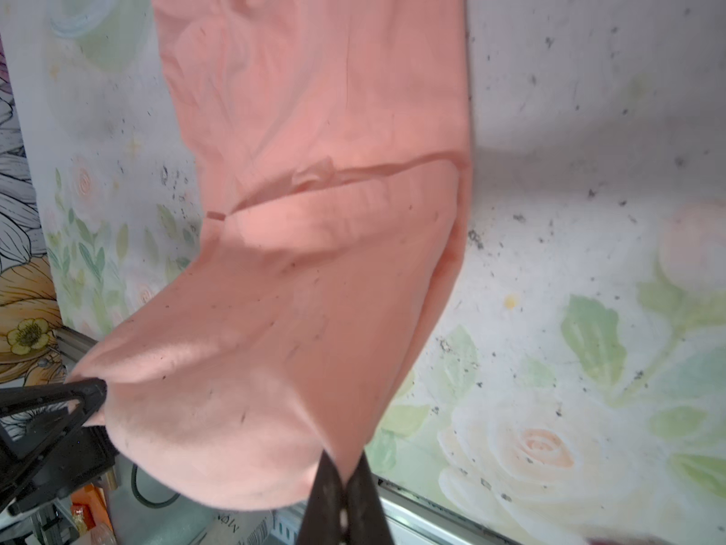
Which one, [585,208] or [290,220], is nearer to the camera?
[585,208]

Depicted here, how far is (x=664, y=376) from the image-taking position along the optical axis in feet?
0.577

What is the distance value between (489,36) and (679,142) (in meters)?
0.107

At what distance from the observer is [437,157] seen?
0.660 ft

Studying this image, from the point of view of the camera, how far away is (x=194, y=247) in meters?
0.327

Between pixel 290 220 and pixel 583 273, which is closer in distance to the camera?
pixel 583 273

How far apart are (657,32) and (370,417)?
20.9 centimetres

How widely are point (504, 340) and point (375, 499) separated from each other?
0.166 meters

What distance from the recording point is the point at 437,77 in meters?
0.195

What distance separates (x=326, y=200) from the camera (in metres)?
0.223

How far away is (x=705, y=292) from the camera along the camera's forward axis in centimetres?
16.4

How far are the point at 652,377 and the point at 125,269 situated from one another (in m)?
0.536

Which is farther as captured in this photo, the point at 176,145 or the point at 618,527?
the point at 176,145

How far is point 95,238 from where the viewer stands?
1.378ft

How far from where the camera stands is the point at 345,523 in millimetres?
66

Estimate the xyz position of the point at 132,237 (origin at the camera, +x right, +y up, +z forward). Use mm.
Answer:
(-298, 42, 377)

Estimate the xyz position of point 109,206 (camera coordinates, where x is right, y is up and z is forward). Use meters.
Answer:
(-0.337, 0.082, 0.387)

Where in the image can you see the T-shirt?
[293, 307]
